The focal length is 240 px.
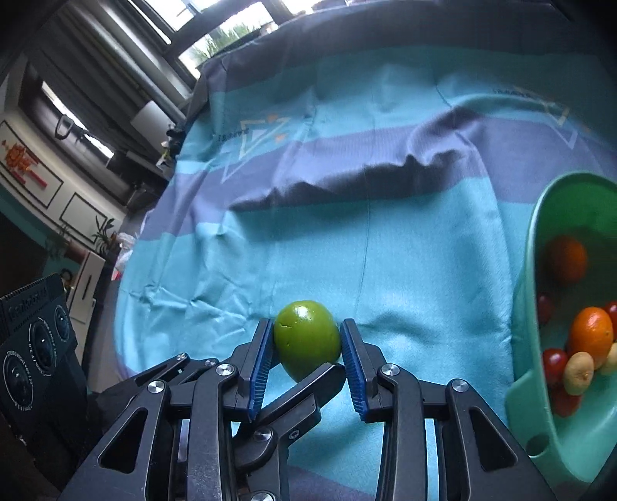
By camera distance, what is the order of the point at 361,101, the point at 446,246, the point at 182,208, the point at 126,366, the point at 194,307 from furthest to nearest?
1. the point at 182,208
2. the point at 361,101
3. the point at 126,366
4. the point at 194,307
5. the point at 446,246

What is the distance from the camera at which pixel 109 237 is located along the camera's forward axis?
5.568 feet

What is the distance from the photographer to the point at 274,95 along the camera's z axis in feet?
1.426

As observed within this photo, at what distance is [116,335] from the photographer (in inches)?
13.30

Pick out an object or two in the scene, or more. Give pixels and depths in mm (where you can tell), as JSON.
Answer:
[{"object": "green round fruit", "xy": [306, 339], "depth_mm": 105}, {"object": "green bowl", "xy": [524, 308]}]

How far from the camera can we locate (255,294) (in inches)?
9.58

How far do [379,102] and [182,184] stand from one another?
413 mm

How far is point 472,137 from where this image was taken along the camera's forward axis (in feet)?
0.649

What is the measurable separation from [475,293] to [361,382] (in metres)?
0.119

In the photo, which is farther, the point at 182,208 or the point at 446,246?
the point at 182,208

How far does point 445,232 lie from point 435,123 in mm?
155

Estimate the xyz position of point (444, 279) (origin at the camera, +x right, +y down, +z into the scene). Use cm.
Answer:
(10.8, 1.2, 16.6)

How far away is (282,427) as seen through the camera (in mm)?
71

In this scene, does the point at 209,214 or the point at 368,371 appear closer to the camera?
the point at 368,371

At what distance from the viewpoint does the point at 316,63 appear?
0.370 metres

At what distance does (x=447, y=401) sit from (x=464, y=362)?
0.088 meters

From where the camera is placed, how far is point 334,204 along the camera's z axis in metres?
0.243

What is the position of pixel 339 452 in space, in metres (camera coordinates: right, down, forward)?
(0.021, 0.123, 0.120)
